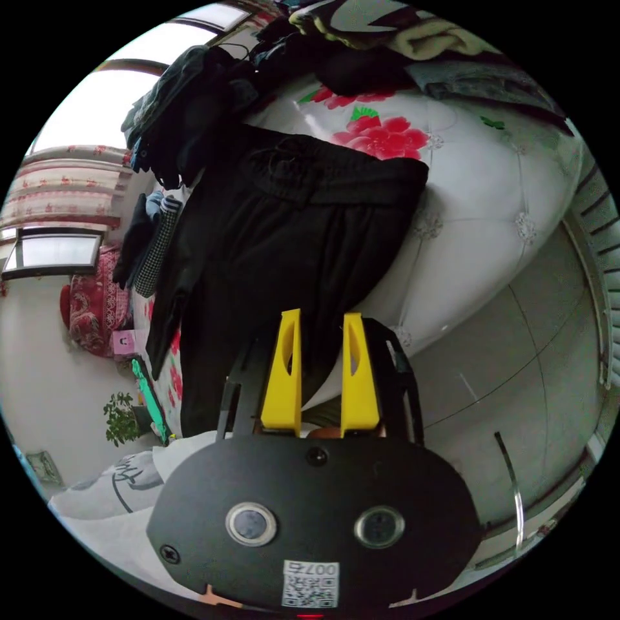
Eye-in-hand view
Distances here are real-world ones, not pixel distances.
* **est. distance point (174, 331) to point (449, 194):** 26.6 inches.
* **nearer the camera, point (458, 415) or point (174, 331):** Point (174, 331).
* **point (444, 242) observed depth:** 5.5 inches.
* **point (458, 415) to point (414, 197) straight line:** 50.6 inches.
